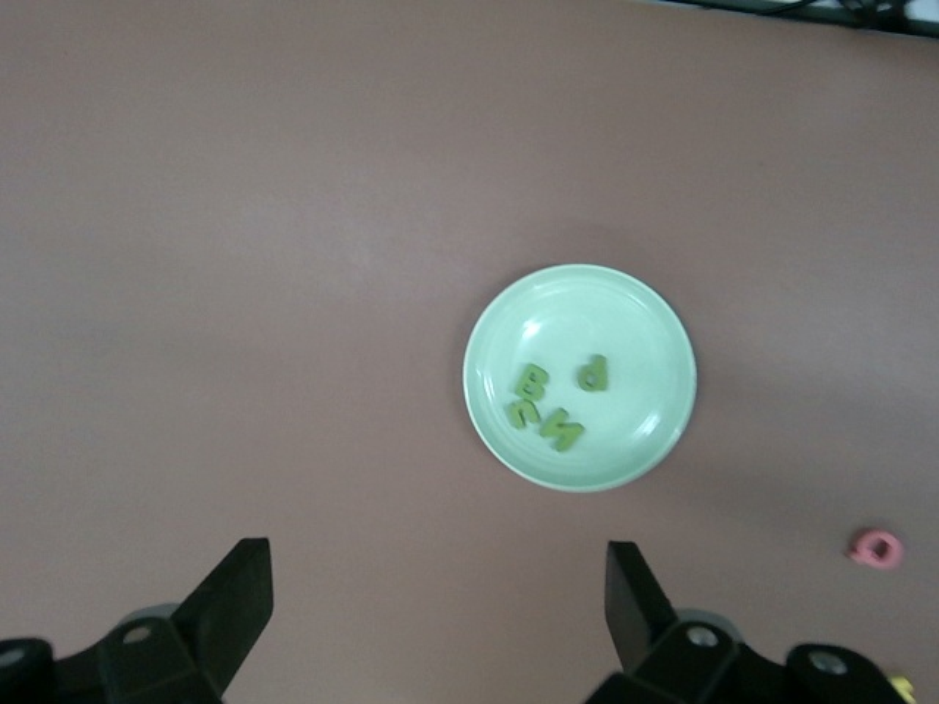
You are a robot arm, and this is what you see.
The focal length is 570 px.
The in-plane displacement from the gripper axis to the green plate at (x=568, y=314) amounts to 9 cm right and 7 cm up.
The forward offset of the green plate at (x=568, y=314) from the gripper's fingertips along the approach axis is 36 cm.
